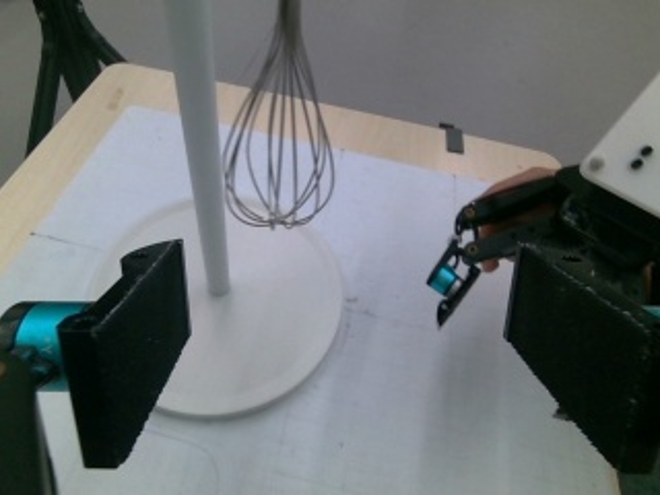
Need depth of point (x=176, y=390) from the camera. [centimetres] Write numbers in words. thirty-one centimetres
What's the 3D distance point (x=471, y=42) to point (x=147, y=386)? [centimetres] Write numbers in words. two hundred eleven centimetres
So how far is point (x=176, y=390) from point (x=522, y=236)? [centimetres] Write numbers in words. twenty-five centimetres
